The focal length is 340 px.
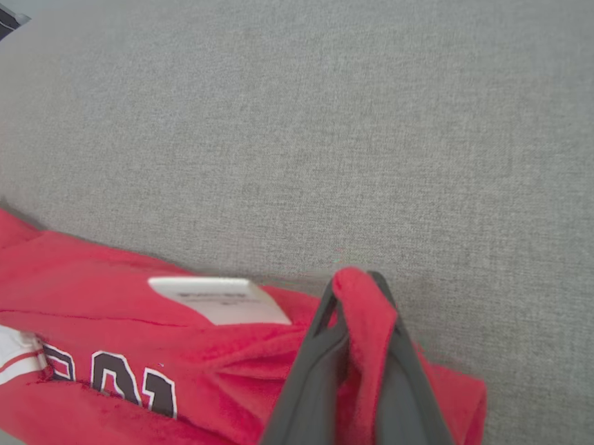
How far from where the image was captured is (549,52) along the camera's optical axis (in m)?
0.14

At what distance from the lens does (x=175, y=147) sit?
23.3 cm

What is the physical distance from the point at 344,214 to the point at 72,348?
20.0 centimetres

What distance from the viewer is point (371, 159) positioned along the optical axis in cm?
16.1

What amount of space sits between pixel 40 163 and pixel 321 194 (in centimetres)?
27.1

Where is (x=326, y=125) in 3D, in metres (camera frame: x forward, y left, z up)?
(0.180, -0.015, 0.050)

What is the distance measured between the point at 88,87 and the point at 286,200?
0.779ft

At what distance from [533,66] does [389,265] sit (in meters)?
0.11

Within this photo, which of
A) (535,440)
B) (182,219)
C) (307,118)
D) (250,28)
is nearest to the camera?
(535,440)

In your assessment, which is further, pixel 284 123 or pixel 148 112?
pixel 148 112

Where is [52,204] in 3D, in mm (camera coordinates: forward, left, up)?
(289, 185, 13)

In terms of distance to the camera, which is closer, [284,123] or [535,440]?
[535,440]

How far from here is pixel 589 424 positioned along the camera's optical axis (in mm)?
95

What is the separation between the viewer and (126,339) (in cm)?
18.7

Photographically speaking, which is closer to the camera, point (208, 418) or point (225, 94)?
point (208, 418)

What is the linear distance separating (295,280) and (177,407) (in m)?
0.10

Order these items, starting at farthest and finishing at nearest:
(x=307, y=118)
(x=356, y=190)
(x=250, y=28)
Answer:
(x=250, y=28), (x=307, y=118), (x=356, y=190)

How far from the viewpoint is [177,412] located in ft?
0.59

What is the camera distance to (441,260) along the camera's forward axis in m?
0.13

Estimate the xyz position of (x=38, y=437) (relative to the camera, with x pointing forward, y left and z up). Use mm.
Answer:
(219, 161, -134)

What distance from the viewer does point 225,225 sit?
19.4cm

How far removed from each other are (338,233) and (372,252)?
2.0cm

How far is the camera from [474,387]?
108 mm
